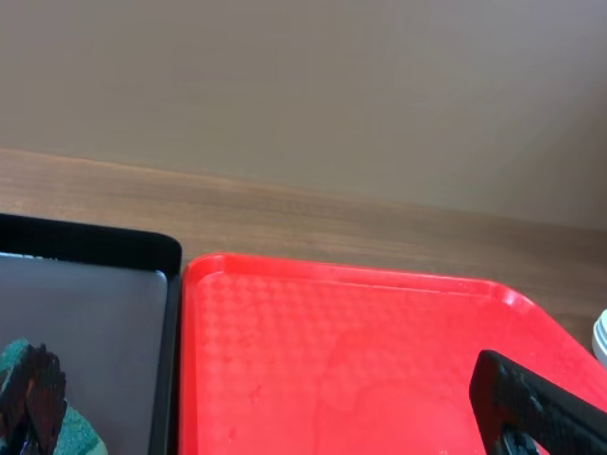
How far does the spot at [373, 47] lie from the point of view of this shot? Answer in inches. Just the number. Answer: 22.6
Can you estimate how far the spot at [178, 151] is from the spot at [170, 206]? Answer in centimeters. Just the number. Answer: 11.4
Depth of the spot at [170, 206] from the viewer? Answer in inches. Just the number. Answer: 19.4
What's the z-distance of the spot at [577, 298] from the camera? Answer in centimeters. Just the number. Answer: 57.9
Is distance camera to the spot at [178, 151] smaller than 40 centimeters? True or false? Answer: false
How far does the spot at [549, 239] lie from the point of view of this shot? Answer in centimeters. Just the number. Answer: 75.8
